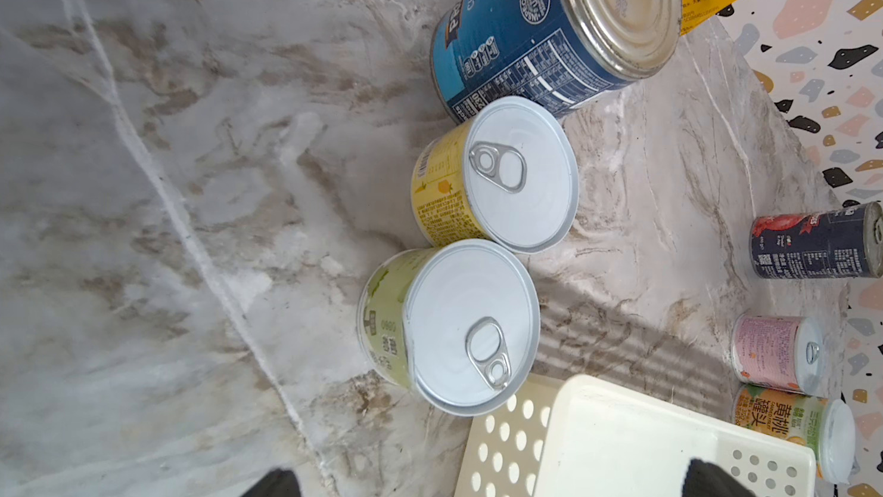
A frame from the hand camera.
**Question:** how far left or right do the fingers have to go to be in line with the pink can at pixel (776, 345)
[centimetres]
**Answer:** right: 29.2

**Question:** Which one, up or down in the camera frame, makes the tool point straight at the yellow can at pixel (497, 172)?
**Answer:** up

**Question:** Is the yellow can at pixel (497, 172) beyond where the jaws end up after a 6 cm advance along their pointing direction?
**Answer:** Yes.

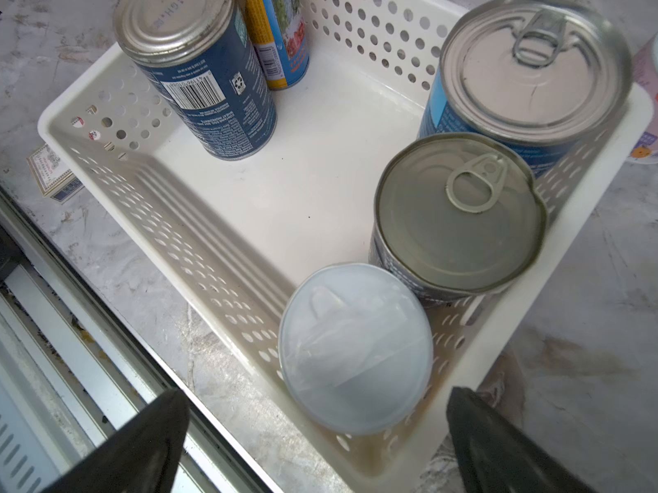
**Question:** how far left or right do the fingers have to go to be in line with the pale-lidded cylindrical can at pixel (186, 42)
[centimetres]
**Answer:** left: 8.6

**Question:** Which one, up or down in the camera frame, makes the tool point straight at the pale-lidded cylindrical can at pixel (186, 42)?
**Answer:** up

**Question:** Is the pale-lidded cylindrical can at pixel (186, 42) beyond where the jaws end up after a 6 cm advance along their pointing direction?
**Answer:** Yes.

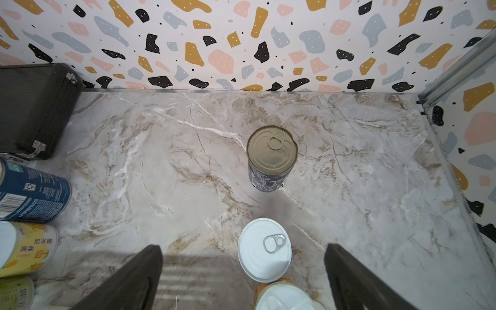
**Question:** how far left or right do the fingers have to go to be in line with the dark-looking tin at pixel (272, 147)
[centimetres]
**Answer:** right: 3.9

**Question:** Is the dark-looking tin at pixel (272, 147) beyond where the jaws end up after a 8 cm advance along their pointing direction?
**Answer:** Yes.

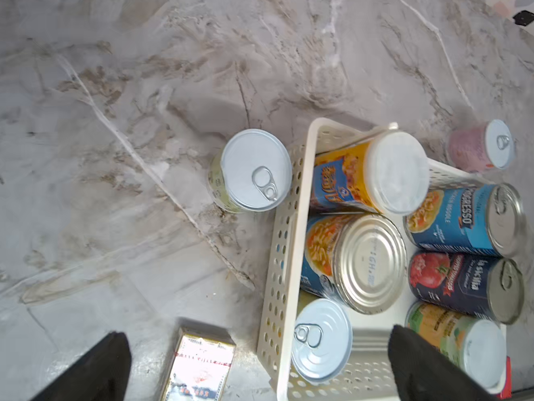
**Question:** how far left or right do the fingers have to go to be in line with the tomato tin at pixel (472, 283)
[centimetres]
**Answer:** right: 25.8

**Question:** Is the white perforated basket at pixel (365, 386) beyond where the jaws end up after a 20 cm advance along their pointing direction?
**Answer:** No.

